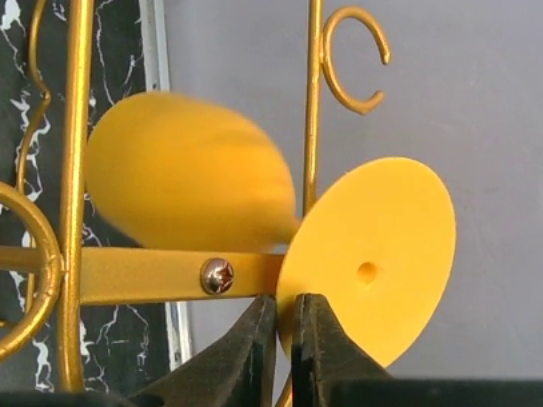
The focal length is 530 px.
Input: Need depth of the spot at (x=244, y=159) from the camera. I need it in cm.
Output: 18.6
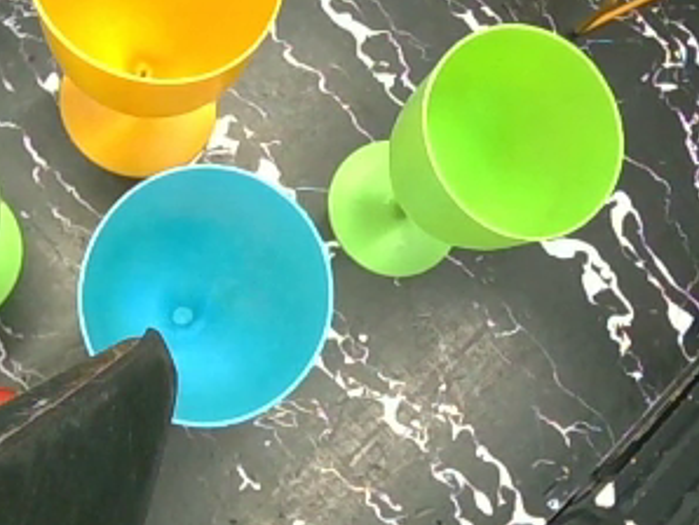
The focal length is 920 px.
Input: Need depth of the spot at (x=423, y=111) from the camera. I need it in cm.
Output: 32.7
